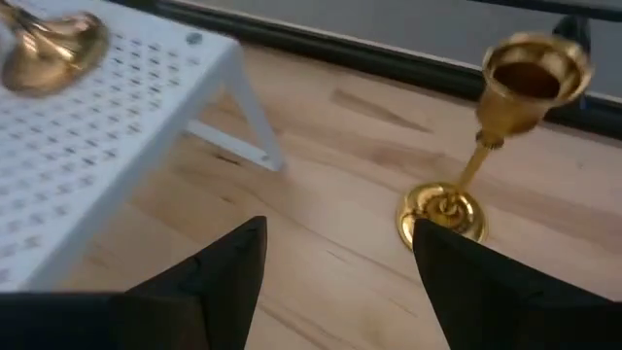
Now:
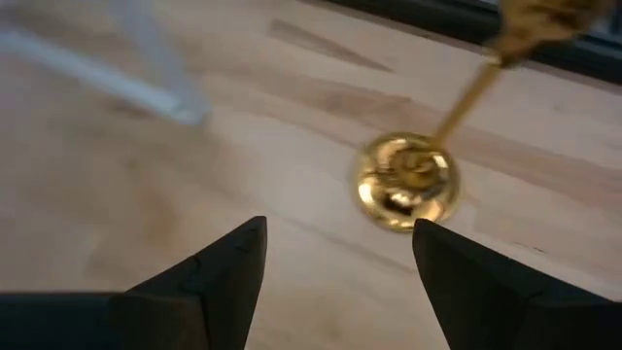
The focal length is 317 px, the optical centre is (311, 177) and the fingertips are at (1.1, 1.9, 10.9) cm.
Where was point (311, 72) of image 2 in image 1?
[364, 132]
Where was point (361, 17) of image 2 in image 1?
[406, 87]
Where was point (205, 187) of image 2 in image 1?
[281, 219]
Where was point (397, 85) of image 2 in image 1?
[434, 143]
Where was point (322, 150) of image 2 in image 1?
[371, 194]
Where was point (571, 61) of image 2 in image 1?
[592, 125]
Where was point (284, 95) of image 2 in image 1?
[343, 150]
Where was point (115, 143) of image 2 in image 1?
[218, 183]
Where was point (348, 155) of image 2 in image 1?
[393, 198]
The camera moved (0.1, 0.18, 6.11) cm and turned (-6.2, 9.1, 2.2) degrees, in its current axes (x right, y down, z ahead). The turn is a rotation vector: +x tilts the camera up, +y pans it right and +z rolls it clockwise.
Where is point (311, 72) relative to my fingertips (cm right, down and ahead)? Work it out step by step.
In image 1: (364, 132)
Lens distortion: small
Without the rotation = (364, 132) rotated by (6.2, -9.1, -2.2) degrees = (311, 96)
Shift in y = 96 - 72 = 24 px
Pixels from centre = 96 - 177 = -81 px
Depth = (focal length × move down - pixels from centre × move ahead) / shift = (317 × 0.18 - (-81) × 6.11) / 24 = (57.06 - (-494.91)) / 24 = 551.97 / 24 = 23.0 cm
Right of the camera = (x - centre x) × depth / focal length = (311 - 311) × 23.0 / 317 = 0.0 cm
Down from the camera = (y - centre y) × depth / focal length = (72 - 177) × 23.0 / 317 = -7.6 cm
From the fingertips = (right, down, depth) - fingertips = (0.0, -7.6, 23.0) - (1.1, 1.9, 10.9) = (-1.1, -9.5, 12.1) cm
Would the fingertips close on that exact spot? no
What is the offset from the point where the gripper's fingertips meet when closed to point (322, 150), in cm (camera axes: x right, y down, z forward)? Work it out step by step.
In image 1: (371, 194)
Lens distortion: small
Without the rotation = (371, 194) rotated by (6.2, -9.1, -2.2) degrees = (320, 158)
Shift in y = 158 - 150 = 8 px, too small to triangulate
Depth ≈ 20.6 cm
Right of the camera = (x - centre x) × depth / focal length = (322 - 311) × 20.6 / 317 = 0.7 cm
Down from the camera = (y - centre y) × depth / focal length = (150 - 177) × 20.6 / 317 = -1.8 cm
From the fingertips = (right, down, depth) - fingertips = (0.7, -1.8, 20.6) - (1.1, 1.9, 10.9) = (-0.4, -3.7, 9.7) cm
Would the fingertips close on that exact spot? no
